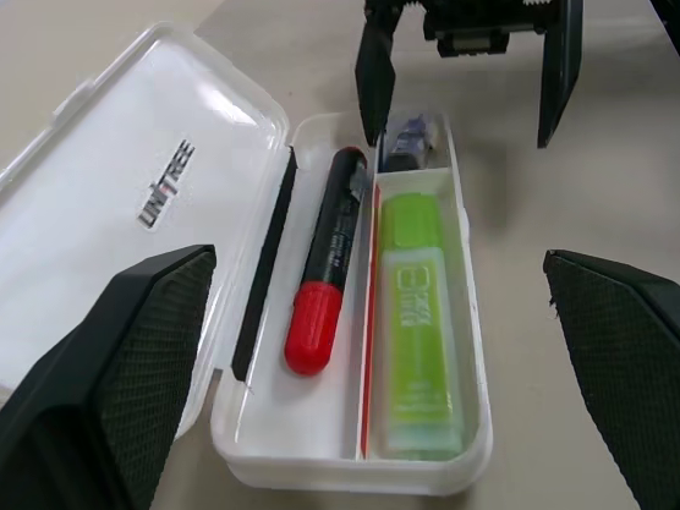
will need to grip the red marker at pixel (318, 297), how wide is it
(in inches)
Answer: 0.7 in
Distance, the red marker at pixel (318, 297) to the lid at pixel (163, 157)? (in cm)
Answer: 8.3 cm
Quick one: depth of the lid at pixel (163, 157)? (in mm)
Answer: 191 mm
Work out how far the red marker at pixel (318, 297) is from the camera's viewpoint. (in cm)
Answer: 19.5 cm
